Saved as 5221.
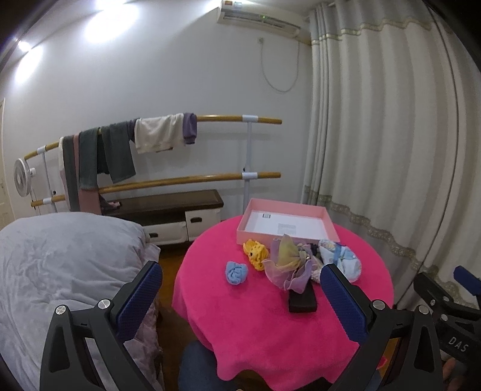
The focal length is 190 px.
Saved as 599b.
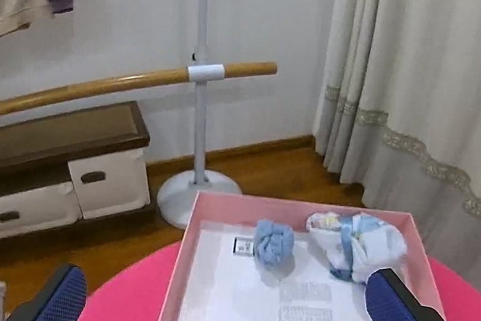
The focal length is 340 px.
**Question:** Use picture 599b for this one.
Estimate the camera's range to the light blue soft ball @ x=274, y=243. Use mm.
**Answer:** 356 millimetres

